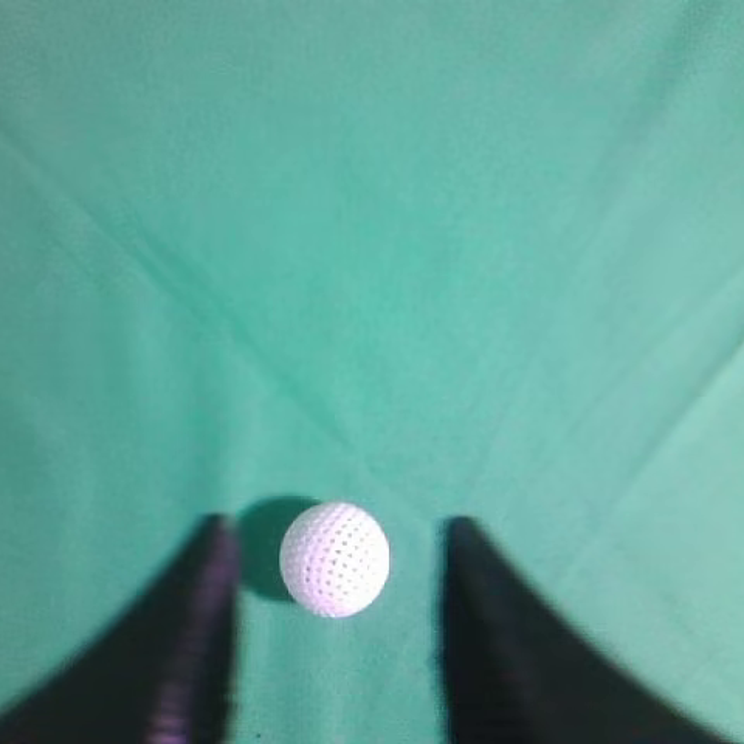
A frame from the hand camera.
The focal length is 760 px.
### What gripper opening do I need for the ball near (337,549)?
0.040 m.

